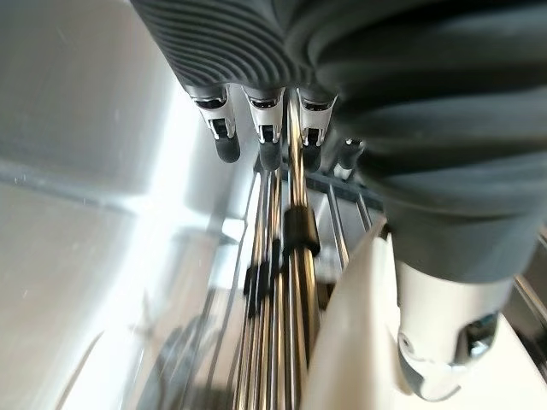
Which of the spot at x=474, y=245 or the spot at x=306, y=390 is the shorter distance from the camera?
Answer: The spot at x=474, y=245.
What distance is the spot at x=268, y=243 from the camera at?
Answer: Approx. 14.5 centimeters.
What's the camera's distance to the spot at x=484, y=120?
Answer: Approx. 4.7 centimeters.
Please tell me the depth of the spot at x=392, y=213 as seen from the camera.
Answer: Approx. 6.9 centimeters.
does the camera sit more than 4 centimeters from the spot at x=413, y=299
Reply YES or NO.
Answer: YES.
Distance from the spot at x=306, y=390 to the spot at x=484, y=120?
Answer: Approx. 9.1 centimeters.
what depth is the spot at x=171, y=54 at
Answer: Approx. 7.8 centimeters.
